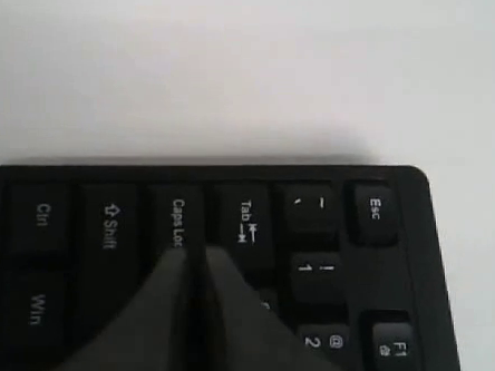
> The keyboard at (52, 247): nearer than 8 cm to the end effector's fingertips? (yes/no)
yes
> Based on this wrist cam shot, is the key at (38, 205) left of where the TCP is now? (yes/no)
yes
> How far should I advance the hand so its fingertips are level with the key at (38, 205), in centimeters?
3.8 cm
